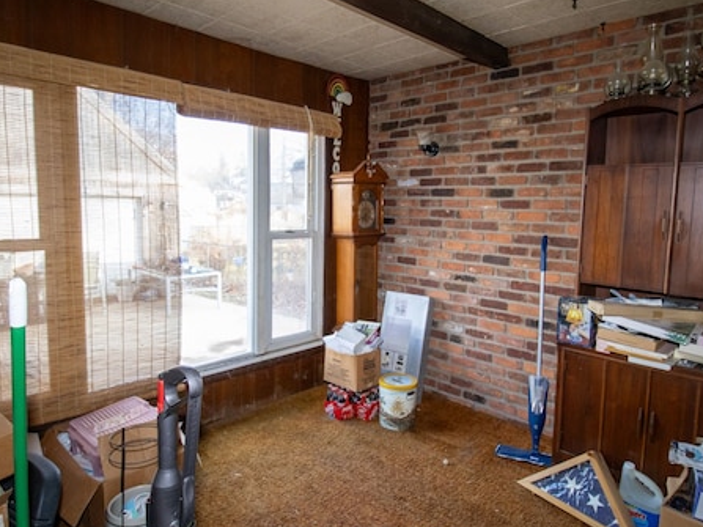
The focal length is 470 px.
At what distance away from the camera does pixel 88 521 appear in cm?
210

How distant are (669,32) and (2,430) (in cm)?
341

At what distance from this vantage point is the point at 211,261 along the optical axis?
10.0ft

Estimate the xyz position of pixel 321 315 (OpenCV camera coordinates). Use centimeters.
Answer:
(-24, 40, 368)

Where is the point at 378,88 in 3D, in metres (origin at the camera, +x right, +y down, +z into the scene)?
(0.21, -1.42, 3.77)

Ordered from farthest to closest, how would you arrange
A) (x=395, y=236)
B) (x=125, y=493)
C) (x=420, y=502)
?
(x=395, y=236), (x=420, y=502), (x=125, y=493)

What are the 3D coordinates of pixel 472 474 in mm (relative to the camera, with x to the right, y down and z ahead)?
(641, 1117, 2532)

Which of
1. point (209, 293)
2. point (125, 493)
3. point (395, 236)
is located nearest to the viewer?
point (125, 493)

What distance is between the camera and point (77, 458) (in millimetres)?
2082

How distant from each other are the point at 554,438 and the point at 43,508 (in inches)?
91.2

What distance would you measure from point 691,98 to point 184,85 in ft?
8.34

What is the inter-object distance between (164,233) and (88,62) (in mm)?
921

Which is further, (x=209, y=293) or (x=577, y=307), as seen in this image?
(x=209, y=293)

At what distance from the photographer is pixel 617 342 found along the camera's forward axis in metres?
2.29

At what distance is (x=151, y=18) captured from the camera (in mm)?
2532

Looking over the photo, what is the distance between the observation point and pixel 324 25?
2636 millimetres

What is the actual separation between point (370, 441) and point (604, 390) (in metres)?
1.33

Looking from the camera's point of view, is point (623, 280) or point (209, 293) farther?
point (209, 293)

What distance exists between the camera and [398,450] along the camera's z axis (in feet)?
9.07

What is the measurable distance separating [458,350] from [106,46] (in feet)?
9.43

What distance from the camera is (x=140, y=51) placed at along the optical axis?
2.50 meters

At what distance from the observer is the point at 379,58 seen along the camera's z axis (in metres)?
3.23

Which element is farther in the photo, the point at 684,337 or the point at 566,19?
the point at 566,19
